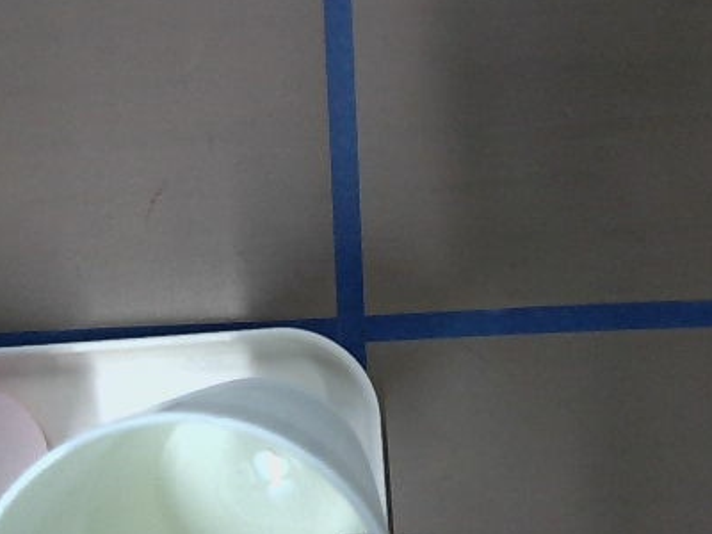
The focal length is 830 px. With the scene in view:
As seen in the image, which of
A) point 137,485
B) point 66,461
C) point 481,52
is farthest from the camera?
point 481,52

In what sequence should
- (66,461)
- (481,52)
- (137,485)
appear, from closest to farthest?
1. (66,461)
2. (137,485)
3. (481,52)

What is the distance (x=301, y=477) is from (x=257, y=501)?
1.5 cm

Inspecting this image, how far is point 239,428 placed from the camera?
159 millimetres

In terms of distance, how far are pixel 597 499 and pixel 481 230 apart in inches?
4.30

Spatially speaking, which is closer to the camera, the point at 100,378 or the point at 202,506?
the point at 202,506

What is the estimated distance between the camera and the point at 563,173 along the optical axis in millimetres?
299

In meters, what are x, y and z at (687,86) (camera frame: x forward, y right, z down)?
(0.297, 0.117, -0.064)

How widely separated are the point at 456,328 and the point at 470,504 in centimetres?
6.7

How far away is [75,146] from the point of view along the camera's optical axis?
301 mm

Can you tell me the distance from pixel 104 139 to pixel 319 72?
0.082 metres

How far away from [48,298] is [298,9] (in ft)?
0.457

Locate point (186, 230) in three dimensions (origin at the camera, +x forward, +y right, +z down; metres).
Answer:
(0.302, -0.062, -0.013)

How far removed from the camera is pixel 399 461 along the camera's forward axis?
0.308m

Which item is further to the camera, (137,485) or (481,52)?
(481,52)

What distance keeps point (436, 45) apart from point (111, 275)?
0.475 ft

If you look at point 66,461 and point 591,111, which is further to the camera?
point 591,111

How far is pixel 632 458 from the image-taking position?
0.306m

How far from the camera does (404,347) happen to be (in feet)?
0.998

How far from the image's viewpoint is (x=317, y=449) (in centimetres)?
16.2

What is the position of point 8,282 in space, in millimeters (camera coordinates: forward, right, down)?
(304, -129, 6)

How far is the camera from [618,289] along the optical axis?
302mm

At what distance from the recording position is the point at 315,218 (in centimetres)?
30.1
